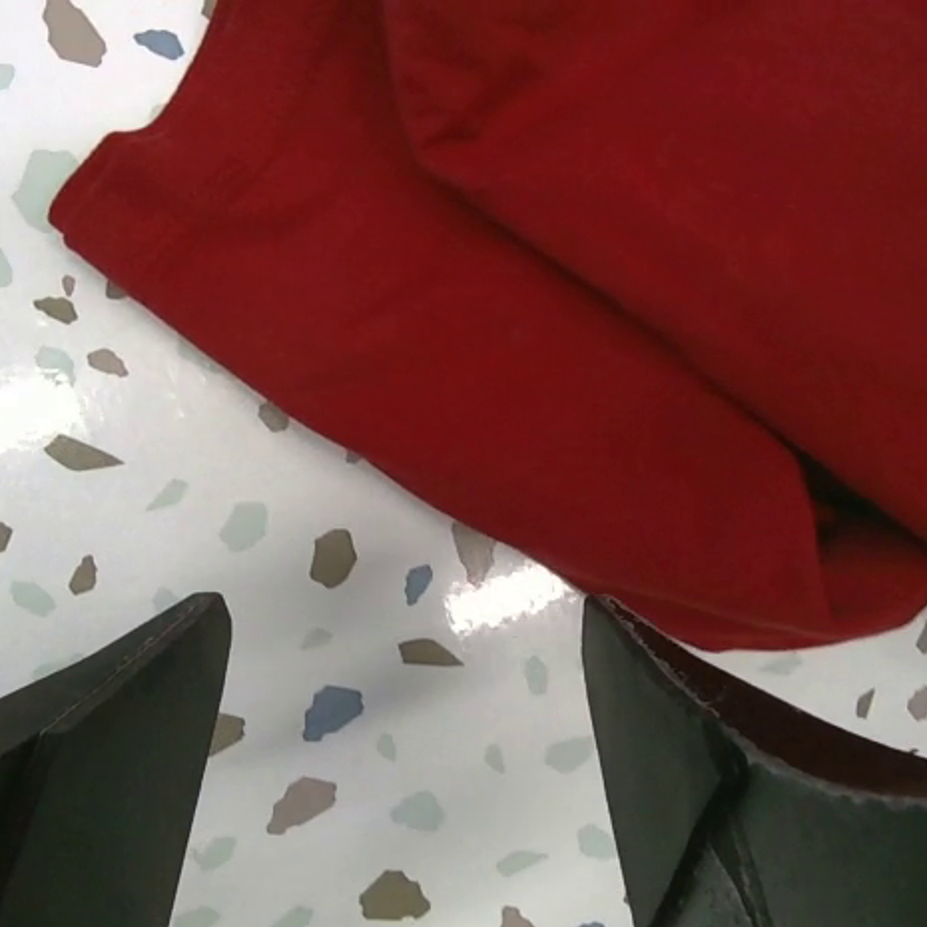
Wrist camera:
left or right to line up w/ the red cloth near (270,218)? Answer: left
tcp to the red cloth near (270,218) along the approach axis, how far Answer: roughly 10.1 centimeters
